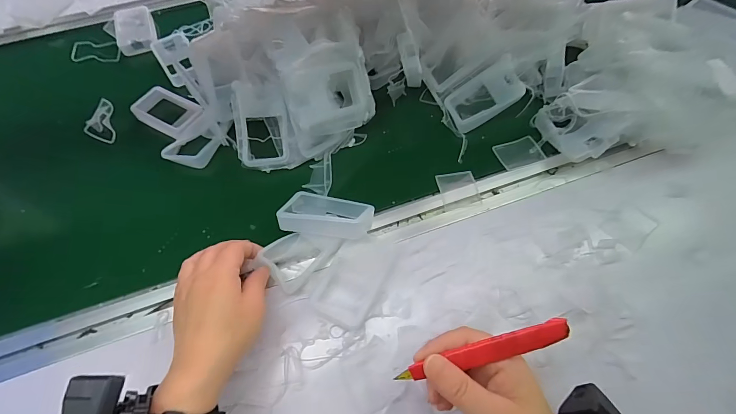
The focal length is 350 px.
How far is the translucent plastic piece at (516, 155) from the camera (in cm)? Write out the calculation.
Edge pixels: (498, 159), (538, 146)
Real size parallel to the image plane ~ 5.4 cm
Size in pixels = sqrt((538 - 498)**2 + (159 - 146)**2) = 42 px
Depth = focal length * real size / size in pixels = 350 * 5.4 / 42 = 45.0 cm
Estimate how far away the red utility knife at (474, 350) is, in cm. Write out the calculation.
Edge pixels: (394, 380), (569, 327)
Real size parallel to the image plane ~ 12.2 cm
Size in pixels = sqrt((569 - 394)**2 + (380 - 327)**2) = 183 px
Depth = focal length * real size / size in pixels = 350 * 12.2 / 183 = 23.3 cm
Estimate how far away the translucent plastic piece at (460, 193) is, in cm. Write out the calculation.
Edge pixels: (440, 194), (476, 184)
Real size parallel to the image plane ~ 4.4 cm
Size in pixels = sqrt((476 - 440)**2 + (194 - 184)**2) = 37 px
Depth = focal length * real size / size in pixels = 350 * 4.4 / 37 = 41.6 cm
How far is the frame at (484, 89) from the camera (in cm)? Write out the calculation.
Edge pixels: (451, 118), (516, 74)
Real size parallel to the image plane ~ 10.3 cm
Size in pixels = sqrt((516 - 451)**2 + (118 - 74)**2) = 78 px
Depth = focal length * real size / size in pixels = 350 * 10.3 / 78 = 46.2 cm
